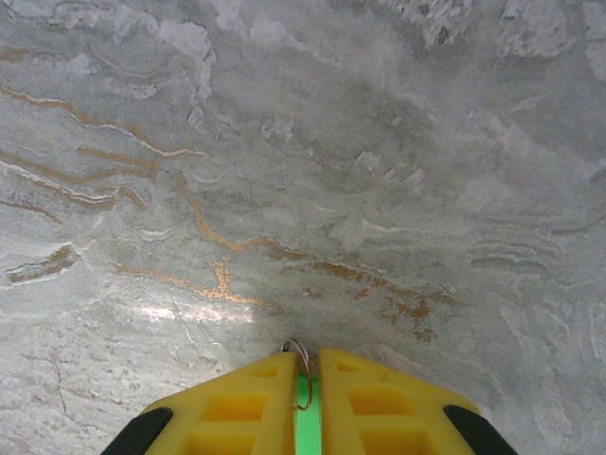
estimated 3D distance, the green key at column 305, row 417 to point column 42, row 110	10.9 centimetres
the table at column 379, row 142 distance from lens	8.5 centimetres
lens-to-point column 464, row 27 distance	7.8 centimetres
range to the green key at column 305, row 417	10.6 centimetres
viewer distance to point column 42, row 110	9.3 centimetres
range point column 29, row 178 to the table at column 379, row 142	9.2 centimetres
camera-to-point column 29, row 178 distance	9.8 centimetres
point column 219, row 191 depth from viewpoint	9.2 centimetres
